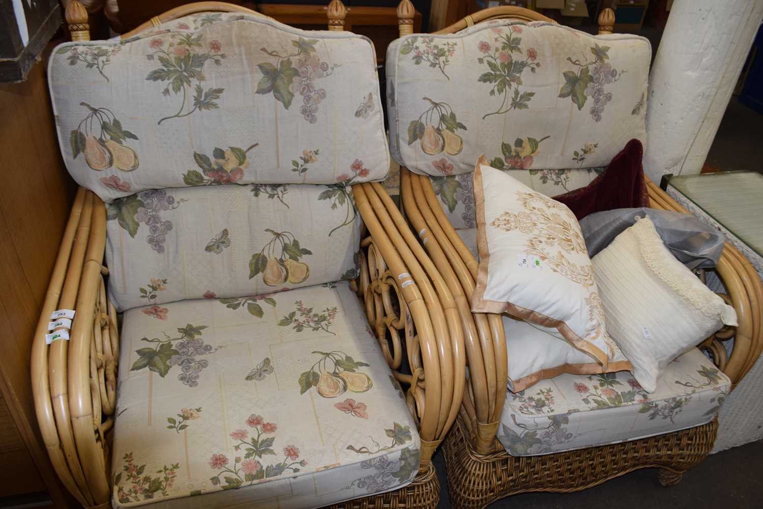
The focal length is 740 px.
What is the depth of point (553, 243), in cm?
150.0
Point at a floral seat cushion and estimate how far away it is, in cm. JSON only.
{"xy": [610, 407], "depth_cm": 151.3}
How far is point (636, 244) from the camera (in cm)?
159.0
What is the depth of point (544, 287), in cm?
141.4
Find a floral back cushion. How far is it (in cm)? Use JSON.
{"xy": [218, 107], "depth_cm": 156.5}
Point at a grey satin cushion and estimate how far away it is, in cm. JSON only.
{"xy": [668, 227], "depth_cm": 160.7}
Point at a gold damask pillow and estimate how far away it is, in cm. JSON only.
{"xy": [537, 265], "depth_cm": 142.9}
